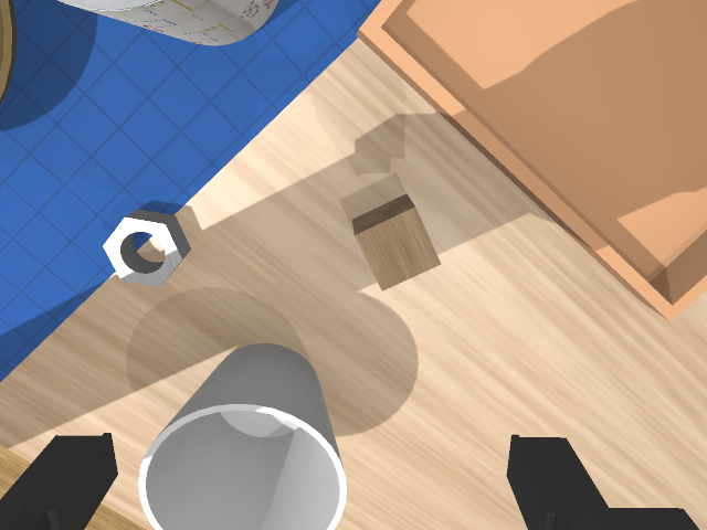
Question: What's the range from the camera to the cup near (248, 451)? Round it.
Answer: Around 29 cm

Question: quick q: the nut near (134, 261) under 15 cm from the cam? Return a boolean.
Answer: False

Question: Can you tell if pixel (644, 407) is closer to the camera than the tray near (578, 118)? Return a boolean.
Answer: False

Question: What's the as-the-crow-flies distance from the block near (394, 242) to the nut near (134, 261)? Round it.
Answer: Around 13 cm

